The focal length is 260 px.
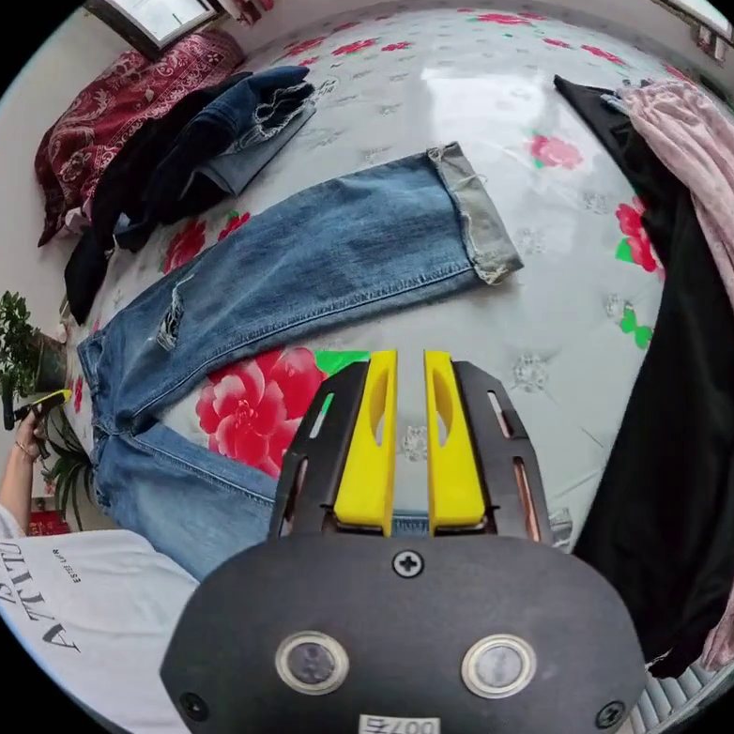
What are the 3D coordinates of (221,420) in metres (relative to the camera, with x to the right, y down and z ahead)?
(-0.177, 0.064, 0.292)

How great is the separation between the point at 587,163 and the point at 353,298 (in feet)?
1.104

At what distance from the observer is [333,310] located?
24.7 cm

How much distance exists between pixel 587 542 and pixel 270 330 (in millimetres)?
362

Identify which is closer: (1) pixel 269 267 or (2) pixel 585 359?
(2) pixel 585 359

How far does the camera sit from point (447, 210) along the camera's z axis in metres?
0.221

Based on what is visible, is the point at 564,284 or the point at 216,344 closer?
the point at 564,284

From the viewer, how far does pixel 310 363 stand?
25.9 centimetres

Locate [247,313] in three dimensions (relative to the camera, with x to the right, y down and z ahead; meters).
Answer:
(-0.135, -0.058, 0.277)

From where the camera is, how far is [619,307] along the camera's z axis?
0.168 metres

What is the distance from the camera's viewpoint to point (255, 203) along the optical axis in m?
0.340

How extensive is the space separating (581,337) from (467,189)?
18.4 centimetres

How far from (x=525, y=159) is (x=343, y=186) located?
0.729 feet

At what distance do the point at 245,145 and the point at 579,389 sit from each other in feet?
1.742

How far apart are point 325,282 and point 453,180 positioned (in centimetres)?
17.4

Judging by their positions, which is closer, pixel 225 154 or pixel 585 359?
pixel 585 359

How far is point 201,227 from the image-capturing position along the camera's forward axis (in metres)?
0.384

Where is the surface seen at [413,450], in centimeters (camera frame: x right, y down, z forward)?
(3.9, 7.1, 21.5)

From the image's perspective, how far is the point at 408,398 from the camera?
0.223 meters

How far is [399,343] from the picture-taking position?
0.232 meters

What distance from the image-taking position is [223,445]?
0.286 metres
